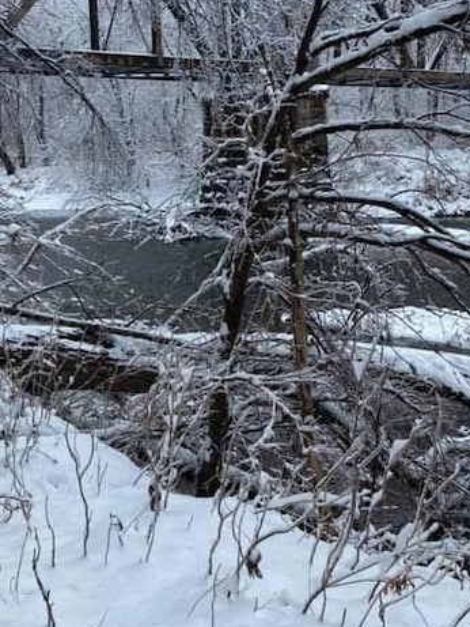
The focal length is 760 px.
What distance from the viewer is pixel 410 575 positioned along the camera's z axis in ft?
7.47

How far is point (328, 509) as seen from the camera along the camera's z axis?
3.01 metres

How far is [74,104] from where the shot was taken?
772 cm

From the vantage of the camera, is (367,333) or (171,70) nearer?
(367,333)

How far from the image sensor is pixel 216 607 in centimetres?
206

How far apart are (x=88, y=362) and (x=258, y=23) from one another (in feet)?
9.18

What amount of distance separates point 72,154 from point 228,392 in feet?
13.6

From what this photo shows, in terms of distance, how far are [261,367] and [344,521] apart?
9.34 ft

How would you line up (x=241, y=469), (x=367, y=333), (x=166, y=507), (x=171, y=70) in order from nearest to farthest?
1. (x=166, y=507)
2. (x=241, y=469)
3. (x=367, y=333)
4. (x=171, y=70)

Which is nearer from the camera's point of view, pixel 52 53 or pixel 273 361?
pixel 273 361

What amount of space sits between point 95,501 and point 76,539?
1.25ft

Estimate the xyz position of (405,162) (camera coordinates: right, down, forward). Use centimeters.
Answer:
(115, -102, 521)

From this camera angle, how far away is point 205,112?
641 cm

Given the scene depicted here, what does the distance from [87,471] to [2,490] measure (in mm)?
402

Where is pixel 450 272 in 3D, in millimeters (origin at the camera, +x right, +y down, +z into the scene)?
(3209, -612, 11588)

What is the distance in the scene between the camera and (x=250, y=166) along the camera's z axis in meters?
4.51

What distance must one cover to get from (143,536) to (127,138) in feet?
19.4

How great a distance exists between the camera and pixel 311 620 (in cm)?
200

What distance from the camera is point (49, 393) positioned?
474 cm

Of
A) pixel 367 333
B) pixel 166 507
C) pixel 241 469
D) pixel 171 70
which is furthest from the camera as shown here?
pixel 171 70

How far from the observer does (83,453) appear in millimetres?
3587

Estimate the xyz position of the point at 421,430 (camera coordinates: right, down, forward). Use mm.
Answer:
(654, 410, 2731)

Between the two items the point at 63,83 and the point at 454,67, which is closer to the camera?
the point at 454,67
